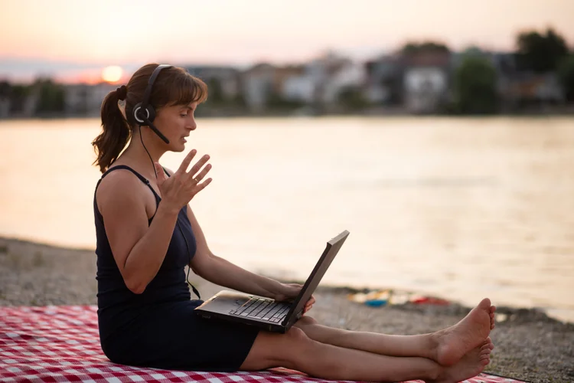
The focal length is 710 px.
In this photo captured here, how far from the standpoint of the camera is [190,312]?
10.2ft

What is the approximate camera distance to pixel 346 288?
7.62 metres

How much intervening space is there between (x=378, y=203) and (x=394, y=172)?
396 inches

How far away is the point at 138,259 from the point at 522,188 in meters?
20.0

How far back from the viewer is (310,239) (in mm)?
12430

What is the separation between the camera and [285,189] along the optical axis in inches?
889

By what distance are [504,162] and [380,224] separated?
1810 centimetres

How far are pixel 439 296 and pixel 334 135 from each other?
176 ft

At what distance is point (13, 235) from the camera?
12727 millimetres

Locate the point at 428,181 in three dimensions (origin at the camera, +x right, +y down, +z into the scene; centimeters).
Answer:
(497, -36, 2484)

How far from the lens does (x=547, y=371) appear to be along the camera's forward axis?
4371mm

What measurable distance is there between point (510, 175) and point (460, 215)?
1044 centimetres

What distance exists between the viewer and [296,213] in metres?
16.5

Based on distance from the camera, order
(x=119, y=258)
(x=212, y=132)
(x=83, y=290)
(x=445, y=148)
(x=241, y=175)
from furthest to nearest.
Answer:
1. (x=212, y=132)
2. (x=445, y=148)
3. (x=241, y=175)
4. (x=83, y=290)
5. (x=119, y=258)

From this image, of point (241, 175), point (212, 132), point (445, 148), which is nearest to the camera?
point (241, 175)

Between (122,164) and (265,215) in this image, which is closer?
(122,164)

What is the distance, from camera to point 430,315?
6.36 m

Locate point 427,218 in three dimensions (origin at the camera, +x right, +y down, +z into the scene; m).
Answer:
(3.06, 0.59, 15.39)

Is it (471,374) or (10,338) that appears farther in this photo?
(10,338)

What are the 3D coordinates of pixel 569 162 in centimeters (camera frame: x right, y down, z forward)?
(1193, -121, 2980)

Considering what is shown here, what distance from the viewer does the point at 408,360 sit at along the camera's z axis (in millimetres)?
3160

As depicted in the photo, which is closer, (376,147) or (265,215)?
(265,215)

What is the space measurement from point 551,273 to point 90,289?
578 centimetres
